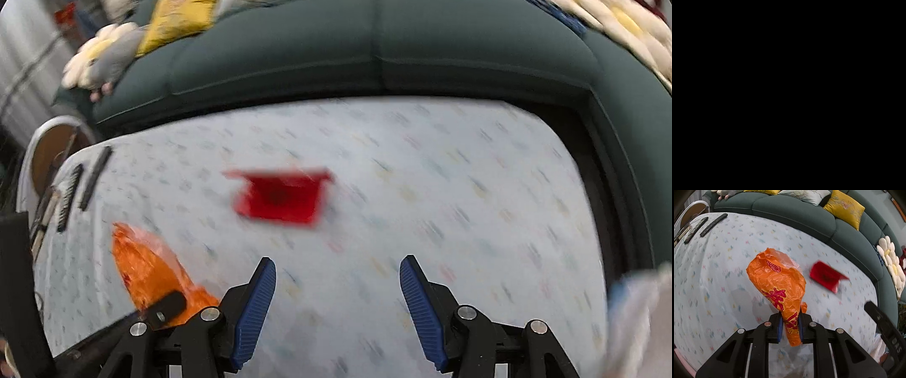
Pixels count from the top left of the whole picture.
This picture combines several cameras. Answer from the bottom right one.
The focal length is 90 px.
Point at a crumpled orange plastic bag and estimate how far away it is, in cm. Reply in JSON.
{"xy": [775, 282], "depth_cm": 9.0}
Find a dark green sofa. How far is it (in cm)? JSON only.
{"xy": [797, 214], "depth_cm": 49.3}
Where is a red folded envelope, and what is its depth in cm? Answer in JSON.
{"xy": [827, 276], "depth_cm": 21.8}
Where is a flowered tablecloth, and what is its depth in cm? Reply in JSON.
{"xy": [717, 276], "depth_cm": 15.1}
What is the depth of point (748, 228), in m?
0.22
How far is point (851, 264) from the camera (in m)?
0.28
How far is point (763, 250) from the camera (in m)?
0.20
